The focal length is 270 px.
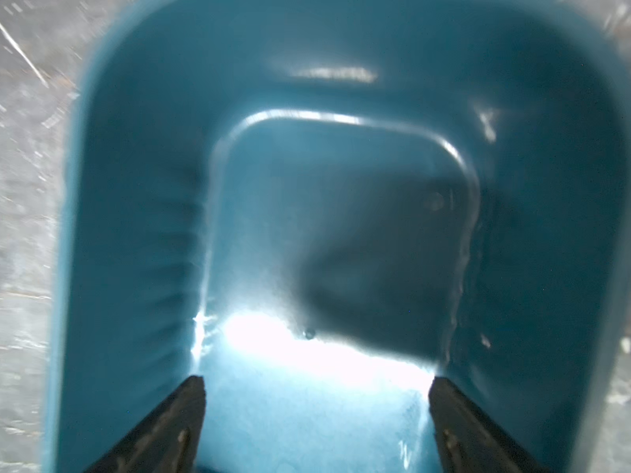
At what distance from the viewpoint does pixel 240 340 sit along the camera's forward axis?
0.505 feet

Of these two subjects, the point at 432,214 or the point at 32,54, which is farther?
the point at 32,54

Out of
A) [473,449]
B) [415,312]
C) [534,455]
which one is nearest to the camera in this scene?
[473,449]

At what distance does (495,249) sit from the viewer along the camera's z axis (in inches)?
4.59

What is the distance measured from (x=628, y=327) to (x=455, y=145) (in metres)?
0.109

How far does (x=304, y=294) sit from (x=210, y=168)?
82 millimetres

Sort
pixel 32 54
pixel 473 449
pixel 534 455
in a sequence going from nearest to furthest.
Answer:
pixel 473 449 → pixel 534 455 → pixel 32 54

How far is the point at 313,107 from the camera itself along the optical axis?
5.24 inches

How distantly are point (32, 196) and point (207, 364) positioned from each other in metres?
0.159

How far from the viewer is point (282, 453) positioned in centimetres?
15.1

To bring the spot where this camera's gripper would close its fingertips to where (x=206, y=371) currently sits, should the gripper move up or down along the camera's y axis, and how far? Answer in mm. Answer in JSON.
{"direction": "down", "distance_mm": 25}

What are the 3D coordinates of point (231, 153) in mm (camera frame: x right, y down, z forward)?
(-46, -42, 145)

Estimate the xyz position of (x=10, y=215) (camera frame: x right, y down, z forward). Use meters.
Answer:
(-0.209, -0.014, 0.186)

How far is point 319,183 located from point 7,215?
0.220 m

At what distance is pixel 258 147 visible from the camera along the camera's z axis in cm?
14.2

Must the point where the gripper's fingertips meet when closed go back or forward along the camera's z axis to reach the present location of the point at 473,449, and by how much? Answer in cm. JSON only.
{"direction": "back", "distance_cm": 2.4}

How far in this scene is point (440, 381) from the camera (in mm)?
89

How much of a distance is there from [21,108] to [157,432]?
22.7 cm

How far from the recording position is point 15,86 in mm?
178

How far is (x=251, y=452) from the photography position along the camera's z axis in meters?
0.156

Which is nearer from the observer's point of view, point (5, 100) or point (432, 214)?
point (432, 214)

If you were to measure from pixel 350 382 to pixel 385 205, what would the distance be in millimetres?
89

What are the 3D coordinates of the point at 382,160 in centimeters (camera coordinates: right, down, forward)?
(3.3, -3.5, 13.0)

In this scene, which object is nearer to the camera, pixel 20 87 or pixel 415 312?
pixel 415 312

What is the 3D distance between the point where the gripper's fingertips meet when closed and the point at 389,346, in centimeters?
5.4

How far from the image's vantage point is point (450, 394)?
82 millimetres

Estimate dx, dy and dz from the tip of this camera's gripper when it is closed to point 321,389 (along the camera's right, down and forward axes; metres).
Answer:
(0.001, 0.027, 0.049)
